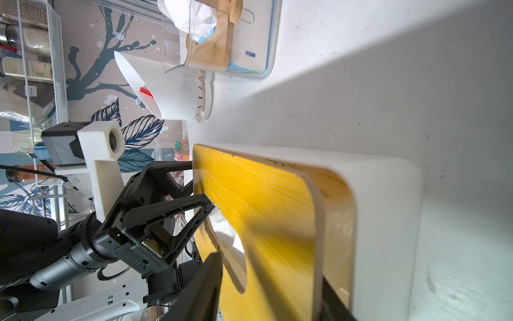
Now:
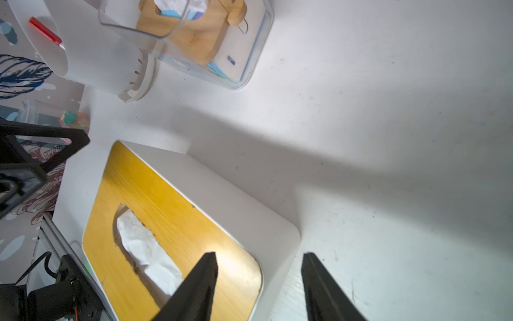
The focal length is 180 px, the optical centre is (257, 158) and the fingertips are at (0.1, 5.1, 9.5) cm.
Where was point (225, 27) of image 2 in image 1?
[230, 27]
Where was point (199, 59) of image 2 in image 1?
[220, 66]
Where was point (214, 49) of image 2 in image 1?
[227, 52]
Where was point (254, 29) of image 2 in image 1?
[265, 12]
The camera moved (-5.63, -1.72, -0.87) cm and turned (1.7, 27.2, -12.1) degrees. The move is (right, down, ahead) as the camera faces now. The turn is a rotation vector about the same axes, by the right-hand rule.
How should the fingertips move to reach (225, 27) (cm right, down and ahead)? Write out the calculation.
In image 1: (230, 27)
Lens distortion: small
Corrected for the turn = (230, 27) rotated by (-1.7, -27.2, 12.1) degrees = (166, 1)
Parallax in x = 166 - 225 = -59 px
Pixels from centre = 166 - 257 = -91 px
Depth = (focal length * move right - pixels from centre * move ahead) / parallax = (180 * (-5.63) - (-91) * (-0.87)) / (-59) = (-1013.4 - 79.17) / (-59) = -1092.57 / (-59) = 18.5 cm
Right of the camera: about -3.3 cm
Down from the camera: about -12.6 cm
From the fingertips = (right, down, depth) - fingertips = (-3.3, -12.6, 18.5) - (0.1, 5.1, 9.5) = (-3.4, -17.7, 9.0) cm
If I closed now, would that point be between the fingertips? no
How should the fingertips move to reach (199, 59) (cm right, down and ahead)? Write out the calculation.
In image 1: (220, 66)
Lens distortion: small
Corrected for the turn = (220, 66) rotated by (-1.7, -27.2, 12.1) degrees = (142, 37)
Parallax in x = 142 - 199 = -57 px
Pixels from centre = 142 - 257 = -115 px
Depth = (focal length * move right - pixels from centre * move ahead) / parallax = (180 * (-5.63) - (-115) * (-0.87)) / (-57) = (-1013.4 - 100.05) / (-57) = -1113.45 / (-57) = 19.5 cm
Right of the camera: about -6.3 cm
Down from the camera: about -10.0 cm
From the fingertips = (right, down, depth) - fingertips = (-6.3, -10.0, 19.5) - (0.1, 5.1, 9.5) = (-6.4, -15.1, 10.0) cm
If I closed now, would that point be between the fingertips? no
